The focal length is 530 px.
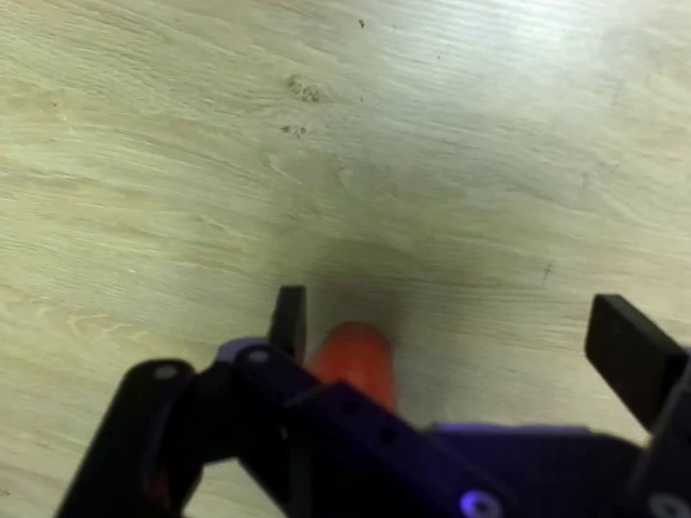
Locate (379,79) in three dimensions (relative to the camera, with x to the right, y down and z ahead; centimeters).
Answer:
(2.2, -11.7, 34.6)

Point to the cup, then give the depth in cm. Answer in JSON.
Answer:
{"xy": [358, 362], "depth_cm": 33.5}

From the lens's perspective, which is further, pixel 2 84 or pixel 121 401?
pixel 2 84

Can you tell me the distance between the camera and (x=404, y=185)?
1.196 ft

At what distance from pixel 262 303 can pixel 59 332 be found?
182 mm

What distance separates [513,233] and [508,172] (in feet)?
0.139

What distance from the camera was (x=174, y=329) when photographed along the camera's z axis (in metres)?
0.424

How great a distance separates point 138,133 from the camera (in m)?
0.378

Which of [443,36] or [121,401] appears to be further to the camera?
[443,36]

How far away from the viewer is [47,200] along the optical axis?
1.324 feet

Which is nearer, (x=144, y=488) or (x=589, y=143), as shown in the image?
(x=144, y=488)

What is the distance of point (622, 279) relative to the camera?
0.365 meters

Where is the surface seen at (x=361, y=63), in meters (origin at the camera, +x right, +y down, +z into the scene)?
(0.010, -0.127, 0.344)

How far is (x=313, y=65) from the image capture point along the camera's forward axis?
0.348 meters

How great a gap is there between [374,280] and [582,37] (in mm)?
204

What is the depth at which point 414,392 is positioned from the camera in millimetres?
411

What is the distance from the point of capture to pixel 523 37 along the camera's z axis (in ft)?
1.074

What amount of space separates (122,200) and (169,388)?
1.079ft
